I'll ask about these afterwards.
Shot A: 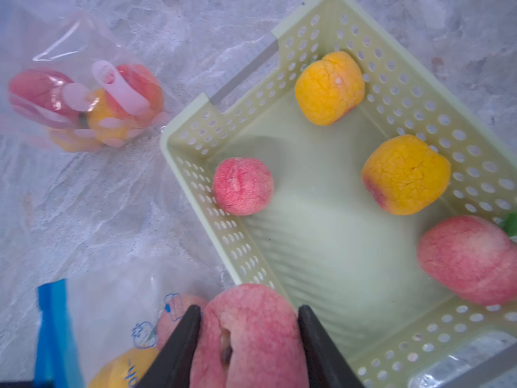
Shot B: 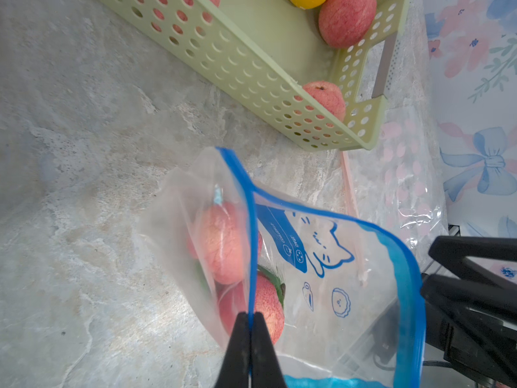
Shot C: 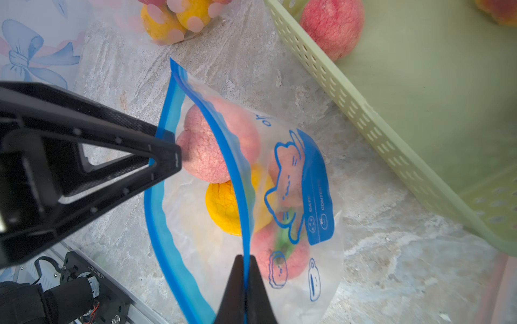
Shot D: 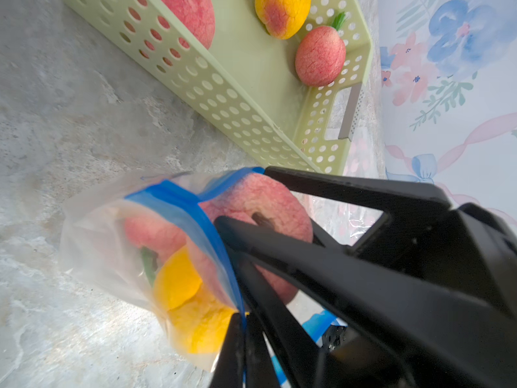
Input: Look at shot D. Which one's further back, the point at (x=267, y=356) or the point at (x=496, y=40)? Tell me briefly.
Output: The more distant is the point at (x=496, y=40).
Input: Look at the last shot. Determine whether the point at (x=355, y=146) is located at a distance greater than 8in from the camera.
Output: Yep.
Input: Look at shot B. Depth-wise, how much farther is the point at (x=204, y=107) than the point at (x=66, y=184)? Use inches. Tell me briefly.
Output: The gap is 2.3in.
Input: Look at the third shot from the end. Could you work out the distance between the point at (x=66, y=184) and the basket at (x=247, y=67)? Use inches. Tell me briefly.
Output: approx 6.5in
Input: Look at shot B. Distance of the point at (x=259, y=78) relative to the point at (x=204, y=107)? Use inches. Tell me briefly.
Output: That's roughly 2.5in.
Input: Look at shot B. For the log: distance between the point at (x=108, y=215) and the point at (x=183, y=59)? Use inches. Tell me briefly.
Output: Somewhere around 5.7in.
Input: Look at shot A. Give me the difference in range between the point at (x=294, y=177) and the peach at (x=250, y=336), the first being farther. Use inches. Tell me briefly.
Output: The point at (x=294, y=177) sits 7.3in further back.
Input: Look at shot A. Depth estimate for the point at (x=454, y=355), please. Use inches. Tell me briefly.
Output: Somewhere near 8.1in.
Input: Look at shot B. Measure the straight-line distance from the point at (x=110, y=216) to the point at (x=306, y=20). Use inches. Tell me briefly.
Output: My estimate is 12.4in.
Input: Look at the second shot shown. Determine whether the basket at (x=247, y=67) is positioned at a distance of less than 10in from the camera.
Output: Yep.
